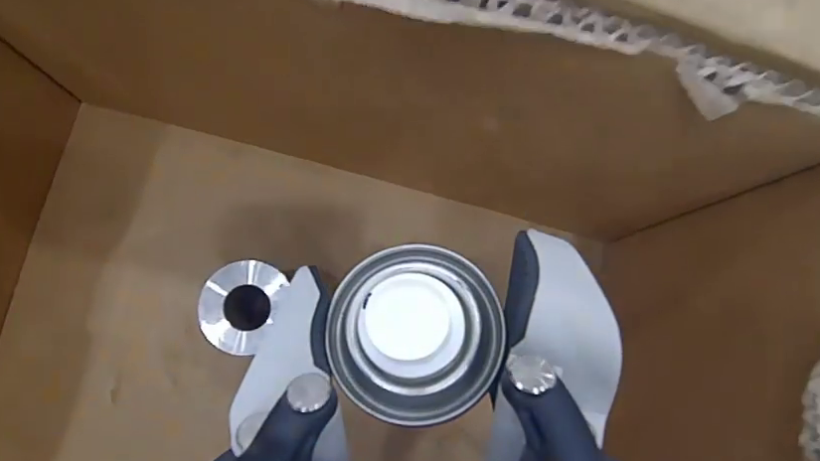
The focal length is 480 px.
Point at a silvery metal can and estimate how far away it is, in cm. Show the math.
Position in the image: (415, 331)
Opposite edges: (415, 244), (415, 425)
Span in the image = 425 − 244 = 181 px
True span ≈ 3.5 cm
Depth = focal length × true span ÷ span in the image = 480 × 3.5 ÷ 181 = 9.3 cm
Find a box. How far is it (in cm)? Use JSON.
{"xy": [58, 119], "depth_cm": 22.8}
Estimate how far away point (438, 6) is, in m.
0.10
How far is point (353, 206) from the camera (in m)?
0.25
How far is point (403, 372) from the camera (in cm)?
9.2
